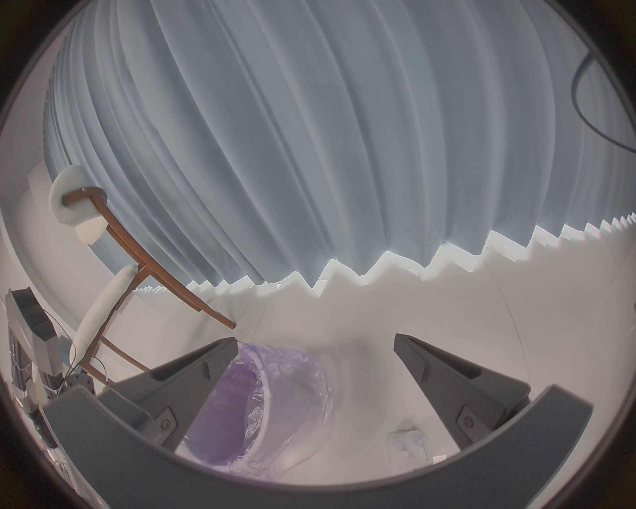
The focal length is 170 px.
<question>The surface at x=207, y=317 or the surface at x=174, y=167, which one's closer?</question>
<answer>the surface at x=174, y=167</answer>
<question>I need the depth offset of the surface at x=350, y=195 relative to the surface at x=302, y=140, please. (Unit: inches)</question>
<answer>2.8 inches</answer>
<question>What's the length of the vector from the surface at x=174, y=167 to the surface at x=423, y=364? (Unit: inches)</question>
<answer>25.7 inches</answer>
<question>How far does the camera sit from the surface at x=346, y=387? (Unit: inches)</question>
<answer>13.6 inches</answer>
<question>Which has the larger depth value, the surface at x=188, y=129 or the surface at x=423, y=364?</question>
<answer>the surface at x=188, y=129</answer>
